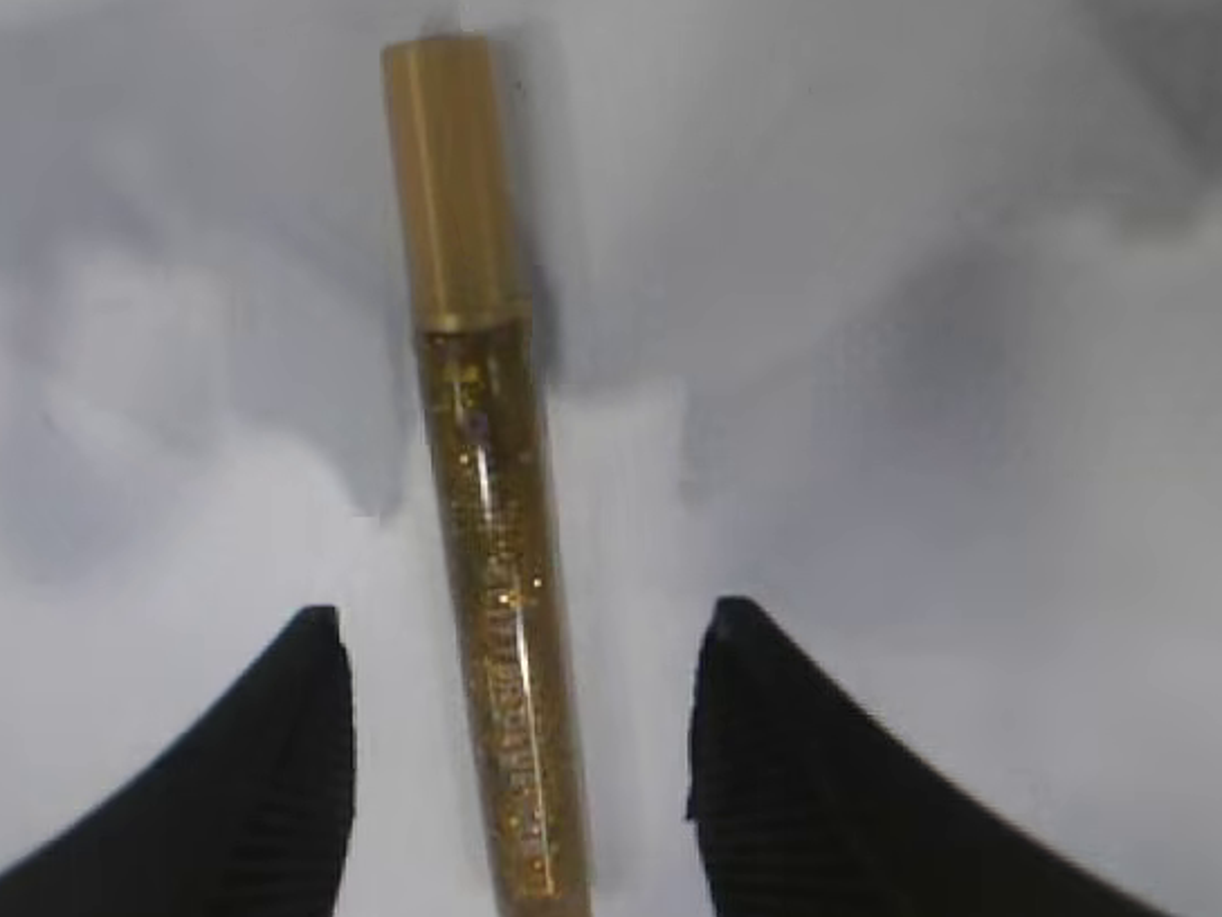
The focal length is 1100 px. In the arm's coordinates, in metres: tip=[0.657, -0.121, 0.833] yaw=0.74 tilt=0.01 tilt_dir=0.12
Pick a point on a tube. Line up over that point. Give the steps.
Tube: pixel (470, 300)
Where the gripper would land: (513, 536)
Offset right in the picture ≈ -0.005 m
Offset up in the picture ≈ 0.030 m
Picture right, in the arm's axes = (cos(yaw), sin(yaw)) = (cos(0.74), sin(0.74)) = (0.738, 0.674)
Picture up, in the arm's axes = (-sin(yaw), cos(yaw)) = (-0.674, 0.738)
Move = offset right · picture right + offset up · picture up = -0.005 · (0.738, 0.674) + 0.030 · (-0.674, 0.738) = (-0.024, 0.019) m
Target = tip + move = (0.657, -0.121) + (-0.024, 0.019) = (0.633, -0.102) m
Length of the move = √((-0.024)² + 0.019²) = 0.031 m
Lined up to begin with (within 0.02 m)? 0.031 ≥ 0.02, so no
